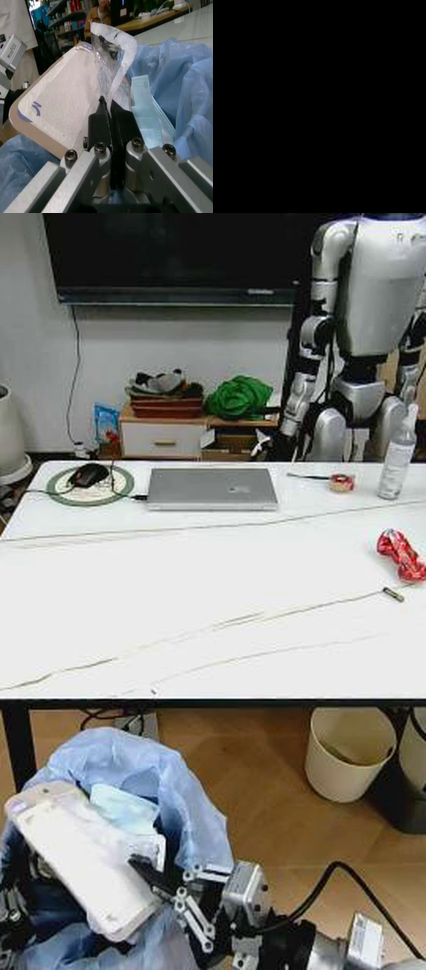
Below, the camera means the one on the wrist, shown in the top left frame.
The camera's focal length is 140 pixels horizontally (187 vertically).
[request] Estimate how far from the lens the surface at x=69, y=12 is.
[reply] ~2608 millimeters
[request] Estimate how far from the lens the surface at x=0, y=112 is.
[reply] ~179 millimeters
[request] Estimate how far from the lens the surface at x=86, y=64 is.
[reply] ~204 millimeters
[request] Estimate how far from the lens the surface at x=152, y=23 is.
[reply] ~1210 millimeters
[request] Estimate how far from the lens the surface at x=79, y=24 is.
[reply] ~2592 millimeters
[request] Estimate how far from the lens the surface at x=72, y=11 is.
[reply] ~2576 millimeters
